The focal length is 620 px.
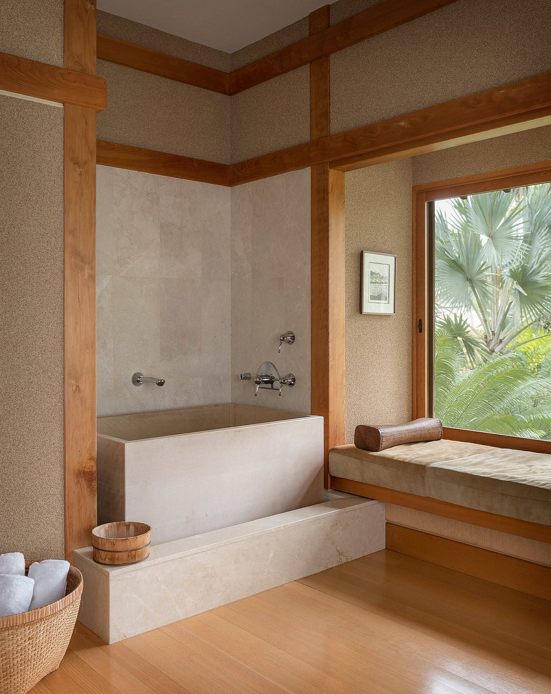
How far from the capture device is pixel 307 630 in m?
2.44

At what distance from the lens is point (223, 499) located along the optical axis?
298 centimetres

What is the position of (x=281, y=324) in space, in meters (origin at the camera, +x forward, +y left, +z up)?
(3.82, -0.04, 0.14)

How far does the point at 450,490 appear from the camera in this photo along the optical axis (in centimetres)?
292

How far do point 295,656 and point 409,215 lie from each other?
2.85 meters

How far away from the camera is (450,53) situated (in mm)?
2928

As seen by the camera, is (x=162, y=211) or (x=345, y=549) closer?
(x=345, y=549)

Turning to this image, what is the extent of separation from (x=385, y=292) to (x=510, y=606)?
1.93 meters

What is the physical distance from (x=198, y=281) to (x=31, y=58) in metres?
1.75

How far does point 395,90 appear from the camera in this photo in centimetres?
315

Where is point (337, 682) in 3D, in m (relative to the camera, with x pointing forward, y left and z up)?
(2.07, -0.21, -1.12)

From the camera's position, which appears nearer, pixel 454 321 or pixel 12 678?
pixel 12 678

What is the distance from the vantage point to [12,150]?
96.0 inches

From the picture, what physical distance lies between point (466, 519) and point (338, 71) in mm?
2458

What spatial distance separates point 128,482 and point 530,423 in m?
2.29

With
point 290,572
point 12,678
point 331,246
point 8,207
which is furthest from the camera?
point 331,246

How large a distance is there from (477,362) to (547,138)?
135 centimetres

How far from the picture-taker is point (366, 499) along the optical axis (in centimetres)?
334

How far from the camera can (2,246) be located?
7.89 feet

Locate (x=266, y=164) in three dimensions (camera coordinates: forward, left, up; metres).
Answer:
(3.87, 0.06, 1.14)

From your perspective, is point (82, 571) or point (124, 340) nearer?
point (82, 571)

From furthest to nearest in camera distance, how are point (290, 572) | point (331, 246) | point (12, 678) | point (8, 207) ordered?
point (331, 246) → point (290, 572) → point (8, 207) → point (12, 678)

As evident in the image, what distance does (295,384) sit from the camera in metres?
3.72
